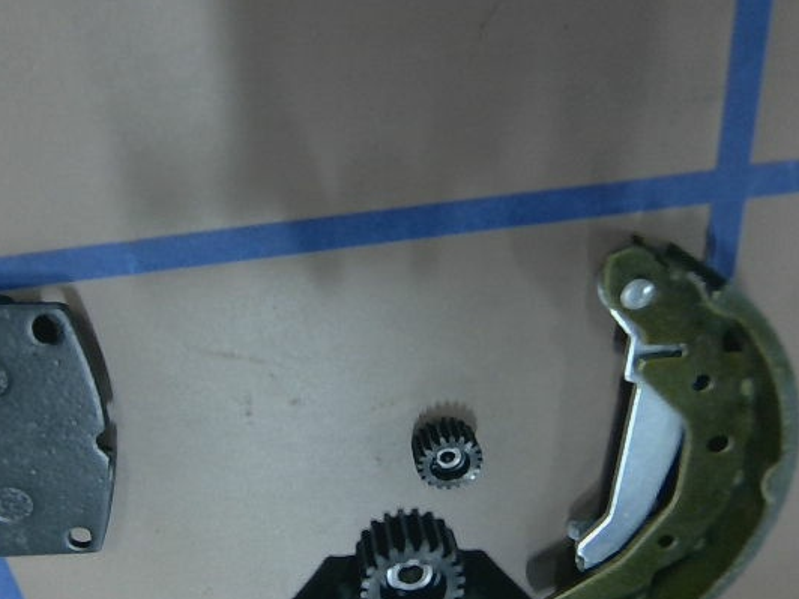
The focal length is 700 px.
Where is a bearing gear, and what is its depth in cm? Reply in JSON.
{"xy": [407, 551], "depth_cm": 13.8}
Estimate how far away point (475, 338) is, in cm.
21.4
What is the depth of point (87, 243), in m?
0.187
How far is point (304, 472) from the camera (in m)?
0.232
